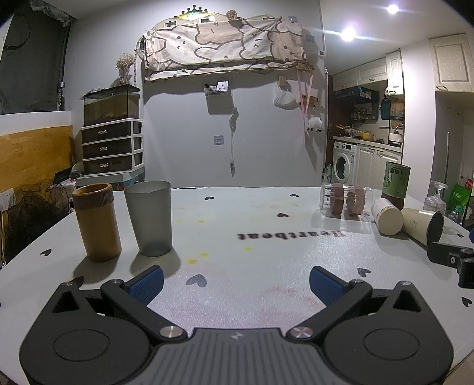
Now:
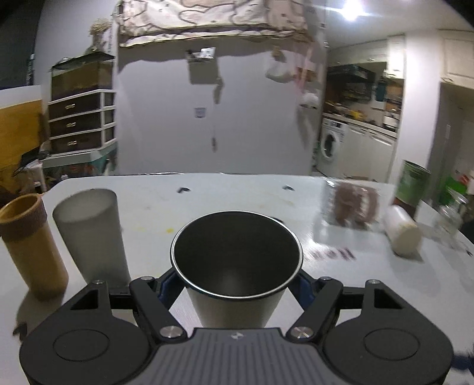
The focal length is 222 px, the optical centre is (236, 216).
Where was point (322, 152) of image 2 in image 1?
[335, 175]
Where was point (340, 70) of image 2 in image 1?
[345, 93]
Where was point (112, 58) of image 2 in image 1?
[138, 90]
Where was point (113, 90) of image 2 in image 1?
[140, 119]
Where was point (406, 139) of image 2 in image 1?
[408, 152]
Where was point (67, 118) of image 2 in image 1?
[100, 143]
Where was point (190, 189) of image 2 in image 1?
[214, 197]
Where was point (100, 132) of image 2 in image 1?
[130, 156]
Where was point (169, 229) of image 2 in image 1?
[201, 220]
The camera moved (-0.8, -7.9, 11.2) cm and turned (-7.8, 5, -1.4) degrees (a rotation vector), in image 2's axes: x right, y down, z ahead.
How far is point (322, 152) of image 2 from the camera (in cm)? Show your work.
Same point in image 1: (335, 175)
Lens distortion: too large to triangulate
Estimated depth ≈ 298.5 cm
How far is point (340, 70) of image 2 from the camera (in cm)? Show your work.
Same point in image 1: (345, 93)
Lens distortion: too large to triangulate
Estimated depth ≈ 232.8 cm
